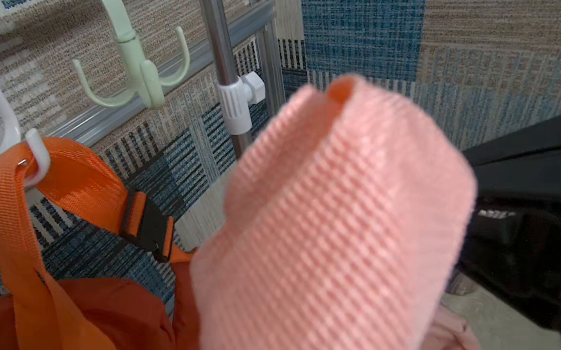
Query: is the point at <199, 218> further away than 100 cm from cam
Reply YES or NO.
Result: NO.
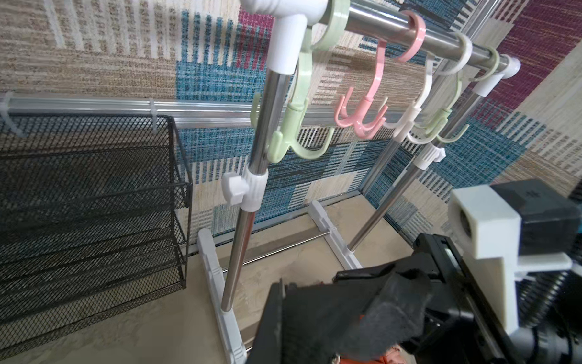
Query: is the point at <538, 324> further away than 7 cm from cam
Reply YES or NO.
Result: YES.
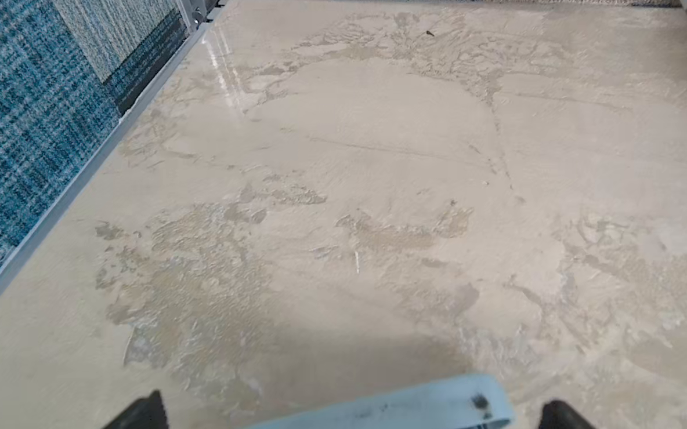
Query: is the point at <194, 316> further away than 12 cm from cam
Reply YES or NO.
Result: YES.
